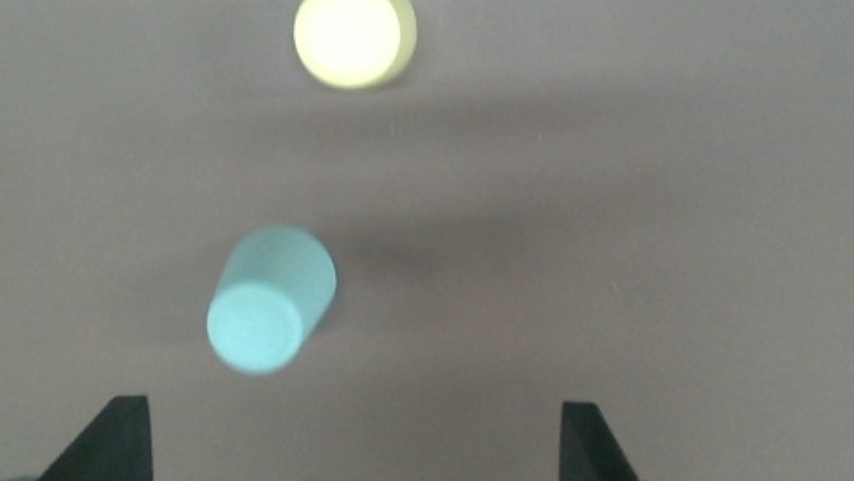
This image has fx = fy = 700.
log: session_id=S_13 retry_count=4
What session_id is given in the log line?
S_13
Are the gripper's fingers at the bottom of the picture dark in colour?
Yes, they are dark.
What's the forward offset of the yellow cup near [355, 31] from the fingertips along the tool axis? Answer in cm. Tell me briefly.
Approx. 21.6 cm.
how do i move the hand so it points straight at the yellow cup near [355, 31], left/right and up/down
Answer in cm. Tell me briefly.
1.5 cm to the left and 10.5 cm up, roughly.
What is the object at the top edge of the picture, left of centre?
A pale yellow cup
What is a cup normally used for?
It is normally used for holding drinks.
